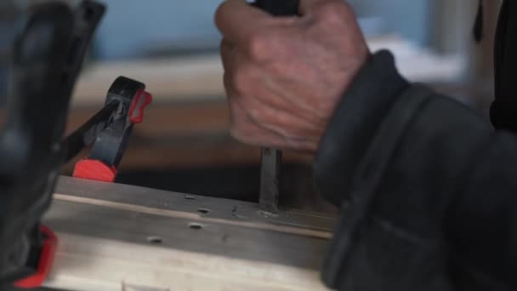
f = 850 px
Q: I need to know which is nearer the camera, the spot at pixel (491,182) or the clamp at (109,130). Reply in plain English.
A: Of the spot at pixel (491,182) and the clamp at (109,130), the lower depth value goes to the spot at pixel (491,182).
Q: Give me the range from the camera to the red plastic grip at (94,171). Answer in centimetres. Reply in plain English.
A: From the viewpoint of this photo, the red plastic grip at (94,171) is 66.4 cm away.
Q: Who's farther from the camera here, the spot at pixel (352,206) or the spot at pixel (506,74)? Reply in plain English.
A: Between the spot at pixel (352,206) and the spot at pixel (506,74), the one lying at greater depth is the spot at pixel (506,74).
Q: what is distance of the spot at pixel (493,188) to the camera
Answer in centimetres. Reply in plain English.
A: The distance between the camera and the spot at pixel (493,188) comes out to 48.8 cm.
